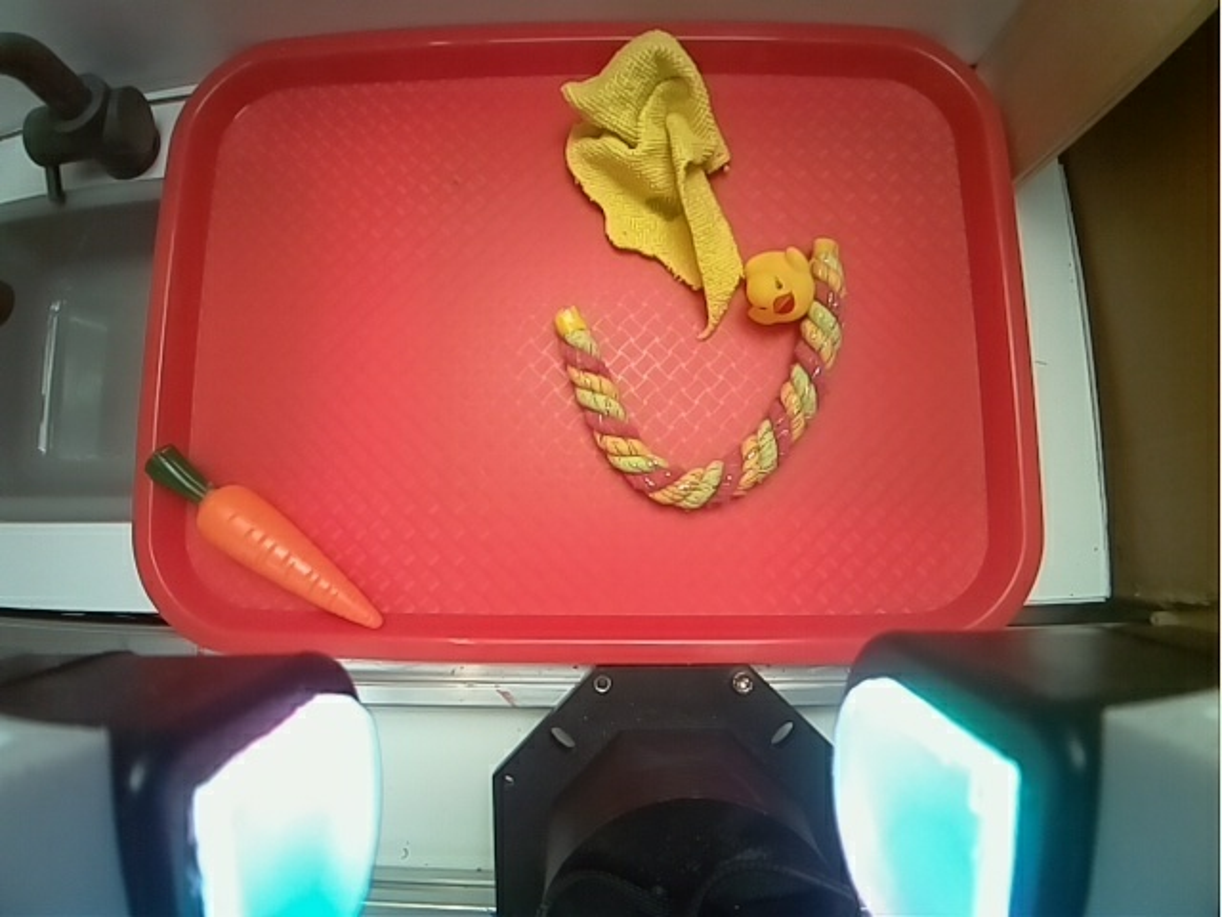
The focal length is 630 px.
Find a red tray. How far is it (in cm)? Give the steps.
Position in the image: (382, 285)
Endpoints: (147, 343), (1026, 343)
Size in pixels = 1026 - 147 = 879 px
True size ≈ 42.1 cm
Distance = focal length · true size / size in pixels = 630 · 42.1 / 879 = 30.2 cm
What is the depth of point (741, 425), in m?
0.295
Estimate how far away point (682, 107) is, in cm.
29.3
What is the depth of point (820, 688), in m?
0.285
